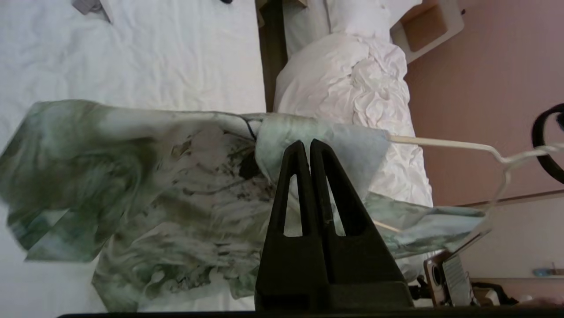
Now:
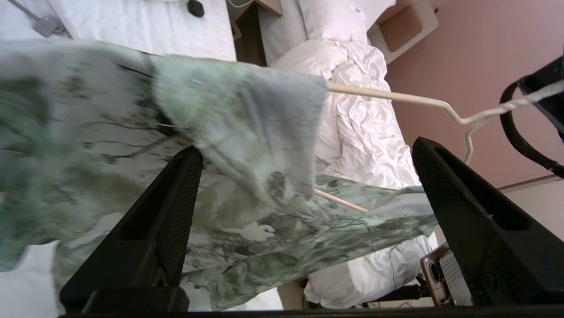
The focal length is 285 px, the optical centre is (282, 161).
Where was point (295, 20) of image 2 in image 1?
[320, 13]
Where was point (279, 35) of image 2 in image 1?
[301, 26]
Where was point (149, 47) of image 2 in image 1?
[178, 31]
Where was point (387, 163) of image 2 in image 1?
[400, 164]
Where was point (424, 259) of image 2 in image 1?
[428, 261]
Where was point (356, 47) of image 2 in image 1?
[378, 44]
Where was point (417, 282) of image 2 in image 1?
[417, 283]
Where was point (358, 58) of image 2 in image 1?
[380, 55]
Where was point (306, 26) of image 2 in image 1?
[330, 19]
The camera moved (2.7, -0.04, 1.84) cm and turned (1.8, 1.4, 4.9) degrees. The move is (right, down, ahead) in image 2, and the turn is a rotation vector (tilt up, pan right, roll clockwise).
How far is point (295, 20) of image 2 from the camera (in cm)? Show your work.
In image 1: (320, 13)
Lens distortion: small
Corrected for the turn = (320, 13) rotated by (-1.8, -1.4, -4.9) degrees = (300, 22)
Disparity in x = 300 - 295 = 5 px, too small to triangulate
Depth ≈ 154.8 cm
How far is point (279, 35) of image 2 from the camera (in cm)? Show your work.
In image 1: (301, 26)
Lens distortion: small
Corrected for the turn = (301, 26) rotated by (-1.8, -1.4, -4.9) degrees = (283, 36)
Disparity in x = 283 - 279 = 4 px, too small to triangulate
Depth ≈ 161.3 cm
